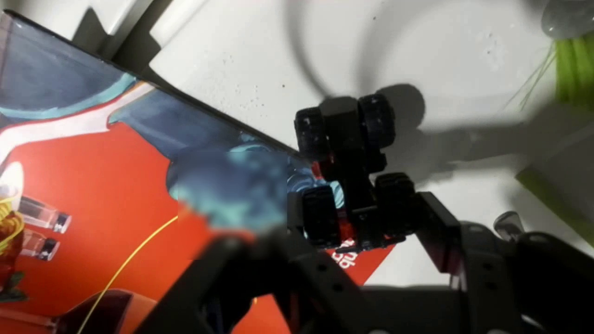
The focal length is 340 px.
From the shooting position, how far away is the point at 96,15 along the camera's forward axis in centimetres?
21.4

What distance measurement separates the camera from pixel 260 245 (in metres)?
0.124

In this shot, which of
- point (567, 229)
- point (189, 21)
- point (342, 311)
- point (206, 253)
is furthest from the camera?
point (567, 229)

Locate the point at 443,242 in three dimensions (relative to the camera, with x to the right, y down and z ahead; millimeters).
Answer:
(57, 29, 134)

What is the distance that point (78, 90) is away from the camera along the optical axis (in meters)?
0.197

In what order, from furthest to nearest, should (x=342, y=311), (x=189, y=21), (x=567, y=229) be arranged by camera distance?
(x=567, y=229)
(x=189, y=21)
(x=342, y=311)

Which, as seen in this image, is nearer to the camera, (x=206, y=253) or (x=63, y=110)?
(x=206, y=253)

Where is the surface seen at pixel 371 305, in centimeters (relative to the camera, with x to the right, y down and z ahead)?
(1.6, 3.1, 7.8)

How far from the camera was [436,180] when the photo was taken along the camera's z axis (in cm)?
24.7

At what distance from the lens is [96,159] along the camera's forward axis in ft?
0.702

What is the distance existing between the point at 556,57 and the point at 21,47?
313mm

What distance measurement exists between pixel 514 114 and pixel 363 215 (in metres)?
0.147

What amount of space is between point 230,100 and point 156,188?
0.250 feet

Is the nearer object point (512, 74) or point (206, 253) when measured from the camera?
point (206, 253)

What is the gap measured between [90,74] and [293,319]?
0.583 feet

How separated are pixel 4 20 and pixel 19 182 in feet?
0.312

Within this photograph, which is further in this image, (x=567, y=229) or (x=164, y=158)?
(x=567, y=229)

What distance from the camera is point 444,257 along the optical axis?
135 mm

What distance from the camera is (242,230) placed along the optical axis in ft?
0.799

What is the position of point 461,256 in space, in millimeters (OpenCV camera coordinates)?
(50, 27, 104)

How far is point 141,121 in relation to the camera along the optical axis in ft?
0.679

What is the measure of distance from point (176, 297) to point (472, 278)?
0.259 feet

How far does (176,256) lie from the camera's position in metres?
0.245
